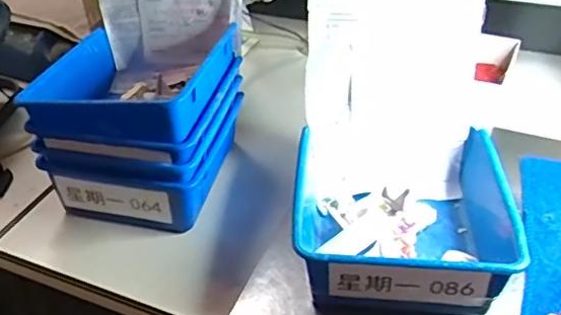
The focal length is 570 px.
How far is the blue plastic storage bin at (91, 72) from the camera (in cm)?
53.9
